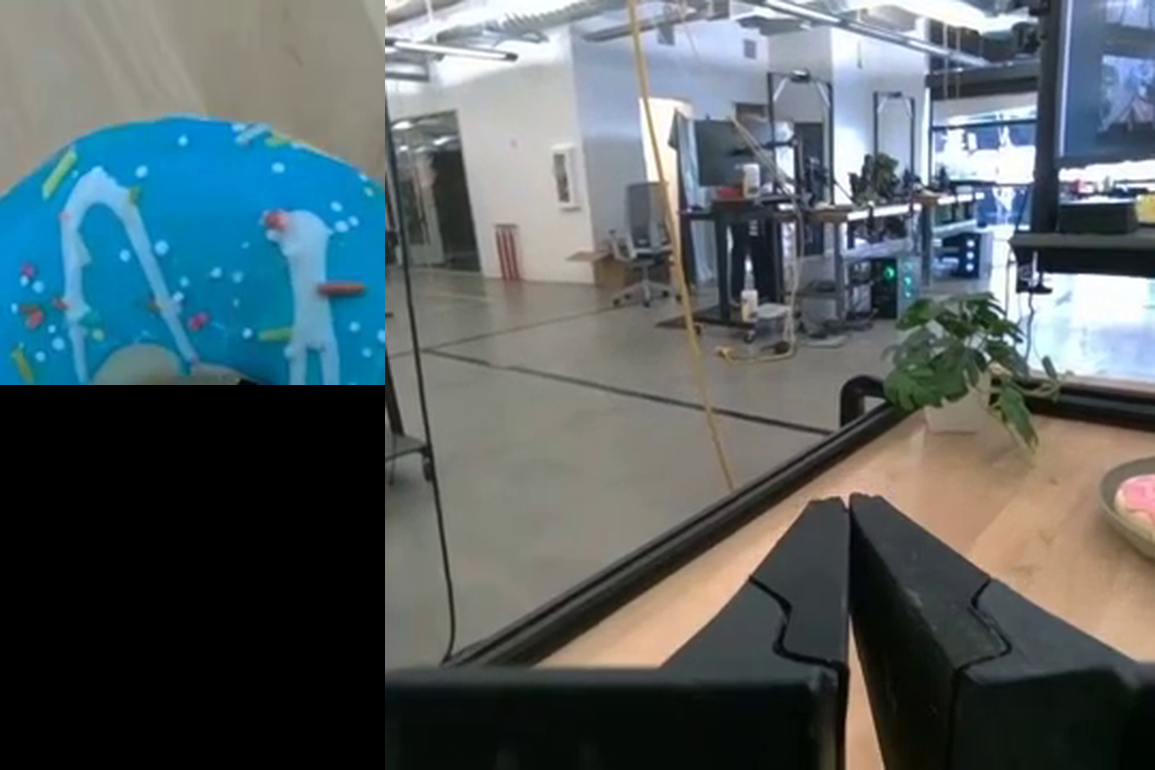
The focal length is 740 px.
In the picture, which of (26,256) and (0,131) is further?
(0,131)

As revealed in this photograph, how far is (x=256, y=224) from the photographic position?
8.7 centimetres

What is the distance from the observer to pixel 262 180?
0.090m

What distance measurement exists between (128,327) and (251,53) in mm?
119

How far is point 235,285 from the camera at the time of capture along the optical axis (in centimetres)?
8.7

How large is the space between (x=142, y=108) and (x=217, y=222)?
0.114 metres

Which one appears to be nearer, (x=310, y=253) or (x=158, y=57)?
(x=310, y=253)

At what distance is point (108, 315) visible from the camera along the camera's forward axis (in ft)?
0.296

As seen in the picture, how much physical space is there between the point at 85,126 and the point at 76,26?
0.027 m

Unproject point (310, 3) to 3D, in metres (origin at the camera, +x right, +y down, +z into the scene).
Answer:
(0.031, -0.048, 0.193)

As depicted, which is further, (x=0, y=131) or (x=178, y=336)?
(x=0, y=131)

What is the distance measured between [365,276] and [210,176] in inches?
0.87

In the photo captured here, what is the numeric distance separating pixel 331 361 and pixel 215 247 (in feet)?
0.062

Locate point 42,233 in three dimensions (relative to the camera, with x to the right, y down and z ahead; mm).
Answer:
(-19, 5, 94)

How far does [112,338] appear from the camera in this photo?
9.0 cm

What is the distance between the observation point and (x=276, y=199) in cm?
8.8

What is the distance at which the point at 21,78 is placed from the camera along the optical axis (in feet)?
0.676

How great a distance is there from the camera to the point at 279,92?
0.192m

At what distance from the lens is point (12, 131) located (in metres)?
0.205

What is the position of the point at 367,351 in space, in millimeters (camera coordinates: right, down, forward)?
(20, 18, 83)
